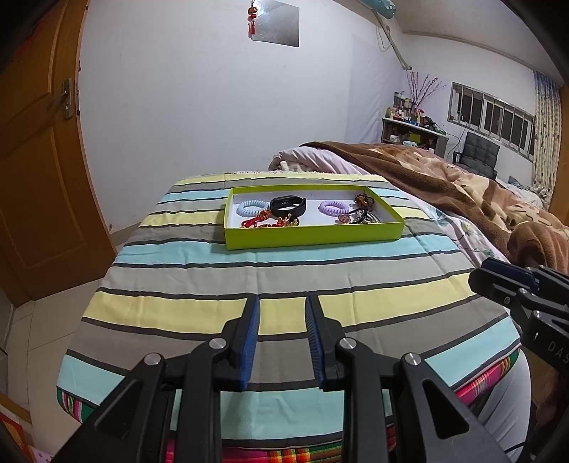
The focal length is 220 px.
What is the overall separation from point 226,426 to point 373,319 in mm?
175

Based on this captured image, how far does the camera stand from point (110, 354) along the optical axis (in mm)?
150

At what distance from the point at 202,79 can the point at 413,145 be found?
2164 millimetres

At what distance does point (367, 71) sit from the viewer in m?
1.54

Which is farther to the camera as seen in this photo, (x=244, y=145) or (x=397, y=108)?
(x=397, y=108)

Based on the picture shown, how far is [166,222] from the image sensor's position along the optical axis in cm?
35.2

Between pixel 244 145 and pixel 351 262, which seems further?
pixel 244 145

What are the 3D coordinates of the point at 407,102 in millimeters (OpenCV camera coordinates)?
(1558, -1746, 1934)

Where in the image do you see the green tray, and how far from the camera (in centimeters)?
(313,236), 29.9 centimeters

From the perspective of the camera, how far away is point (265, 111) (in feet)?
4.30

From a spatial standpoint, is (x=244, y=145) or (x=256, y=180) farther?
(x=244, y=145)

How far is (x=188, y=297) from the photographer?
226 millimetres

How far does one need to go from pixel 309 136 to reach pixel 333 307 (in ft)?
5.60

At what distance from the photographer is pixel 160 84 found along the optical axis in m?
0.84

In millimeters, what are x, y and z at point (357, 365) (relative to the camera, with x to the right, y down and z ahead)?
(26, 42, 64)

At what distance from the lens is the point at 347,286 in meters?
0.25

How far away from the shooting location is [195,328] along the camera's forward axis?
0.19 meters

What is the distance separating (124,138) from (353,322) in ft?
4.46
